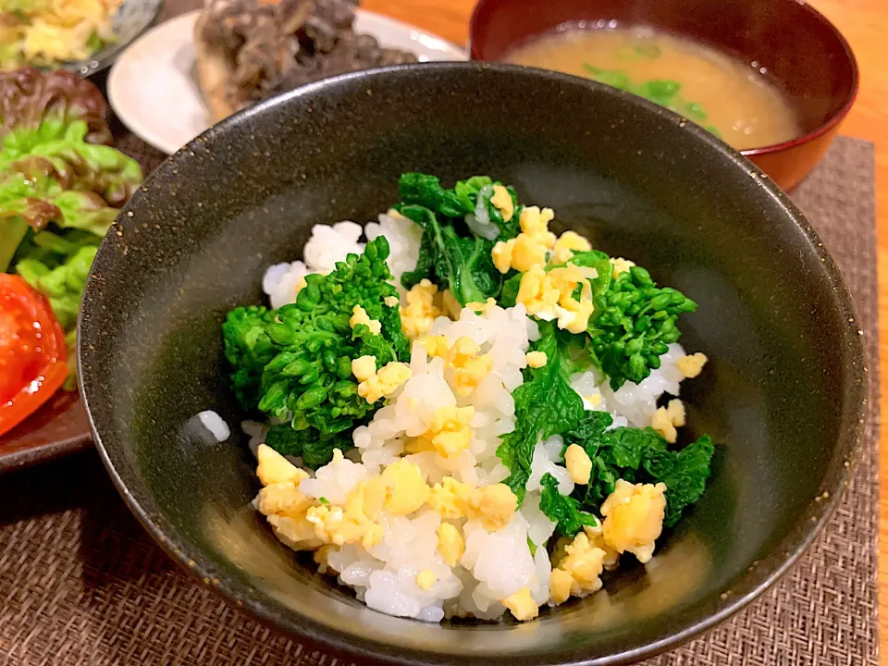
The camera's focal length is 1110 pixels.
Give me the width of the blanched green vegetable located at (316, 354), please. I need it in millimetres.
31 mm.
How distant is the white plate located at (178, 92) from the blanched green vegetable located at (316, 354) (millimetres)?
142 mm.
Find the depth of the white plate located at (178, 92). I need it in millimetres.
311 mm.
